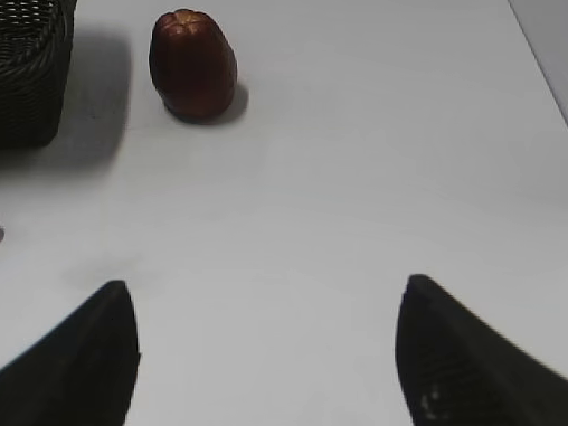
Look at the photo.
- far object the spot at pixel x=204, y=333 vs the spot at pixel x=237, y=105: the spot at pixel x=237, y=105
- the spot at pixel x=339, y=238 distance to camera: 0.363 m
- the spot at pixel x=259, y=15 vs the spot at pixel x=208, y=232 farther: the spot at pixel x=259, y=15
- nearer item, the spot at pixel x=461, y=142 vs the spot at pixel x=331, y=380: the spot at pixel x=331, y=380
